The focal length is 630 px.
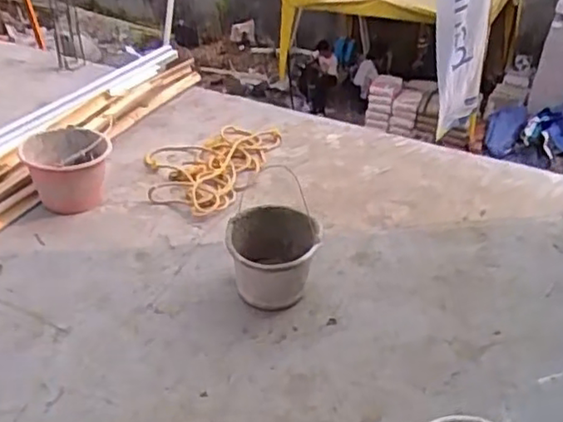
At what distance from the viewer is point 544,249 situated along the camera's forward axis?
202.1 centimetres

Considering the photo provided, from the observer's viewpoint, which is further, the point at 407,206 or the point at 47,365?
the point at 407,206

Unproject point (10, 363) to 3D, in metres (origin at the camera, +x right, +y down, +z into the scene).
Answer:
(-0.693, 0.391, 1.585)

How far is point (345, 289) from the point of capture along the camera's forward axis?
183.6 cm

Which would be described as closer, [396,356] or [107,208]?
[396,356]

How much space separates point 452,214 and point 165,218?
0.986m

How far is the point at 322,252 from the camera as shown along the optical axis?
1946 millimetres

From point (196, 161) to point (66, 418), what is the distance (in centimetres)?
128.6

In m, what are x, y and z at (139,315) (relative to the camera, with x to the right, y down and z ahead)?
(-0.392, 0.289, 1.720)

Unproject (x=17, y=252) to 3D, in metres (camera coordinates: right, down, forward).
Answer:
(-0.820, 0.132, 1.945)

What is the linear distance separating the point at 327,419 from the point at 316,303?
399mm

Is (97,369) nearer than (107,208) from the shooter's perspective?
Yes

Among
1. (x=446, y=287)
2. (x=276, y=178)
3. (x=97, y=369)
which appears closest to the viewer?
(x=97, y=369)

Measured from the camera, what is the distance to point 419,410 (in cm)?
153.3

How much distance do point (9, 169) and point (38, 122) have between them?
49.2cm

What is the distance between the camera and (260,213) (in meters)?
1.797

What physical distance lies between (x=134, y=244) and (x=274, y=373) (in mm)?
731

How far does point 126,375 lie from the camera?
1538 millimetres

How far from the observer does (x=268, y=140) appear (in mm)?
2586

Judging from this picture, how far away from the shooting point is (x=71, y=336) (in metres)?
1.659

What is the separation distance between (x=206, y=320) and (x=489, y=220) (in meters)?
1.050

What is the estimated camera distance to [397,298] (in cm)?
182.4

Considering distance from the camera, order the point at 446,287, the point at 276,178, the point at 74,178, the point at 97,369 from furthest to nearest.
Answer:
the point at 276,178 → the point at 74,178 → the point at 446,287 → the point at 97,369
